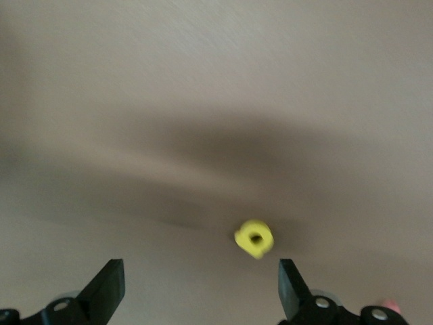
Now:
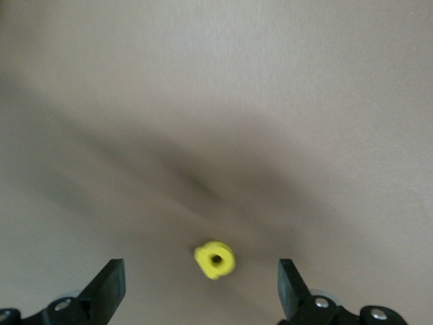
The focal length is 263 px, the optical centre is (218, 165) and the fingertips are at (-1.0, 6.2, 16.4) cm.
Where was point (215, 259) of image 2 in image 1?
[254, 238]
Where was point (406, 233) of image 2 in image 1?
out of view
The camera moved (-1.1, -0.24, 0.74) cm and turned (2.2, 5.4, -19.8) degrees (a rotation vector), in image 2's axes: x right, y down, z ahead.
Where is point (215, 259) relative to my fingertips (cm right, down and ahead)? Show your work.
Match in image 1: (254, 238)
Lens distortion: small
Without the rotation = (254, 238) rotated by (-2.2, -5.4, 19.8) degrees = (201, 252)
Disparity in x = 201 - 215 = -14 px
Pixels from centre = 201 - 218 = -17 px
Depth = (focal length * move right - pixels from centre * move ahead) / disparity = (263 * (-1.1) - (-17) * 0.74) / (-14) = (-289.3 - (-12.58)) / (-14) = -276.72 / (-14) = 19.8 cm
Right of the camera = (x - centre x) * depth / focal length = (215 - 218) * 19.8 / 263 = -0.2 cm
Down from the camera = (y - centre y) * depth / focal length = (259 - 165) * 19.8 / 263 = 7.1 cm
Offset = (right, down, depth) - fingertips = (-0.2, 7.1, 19.8) - (-1.0, 6.2, 16.4) = (0.8, 0.9, 3.4) cm
Would the fingertips close on that exact spot? no
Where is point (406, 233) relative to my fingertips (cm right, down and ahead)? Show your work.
Match in image 1: out of view, so can't triangulate
Estimated depth ~ 19.0 cm
Right of the camera = (x - centre x) * depth / focal length = (406 - 218) * 19.0 / 263 = 13.6 cm
Down from the camera = (y - centre y) * depth / focal length = (233 - 165) * 19.0 / 263 = 4.9 cm
Offset = (right, down, depth) - fingertips = (13.6, 4.9, 19.0) - (-1.0, 6.2, 16.4) = (14.6, -1.3, 2.6) cm
Would the fingertips close on that exact spot? no
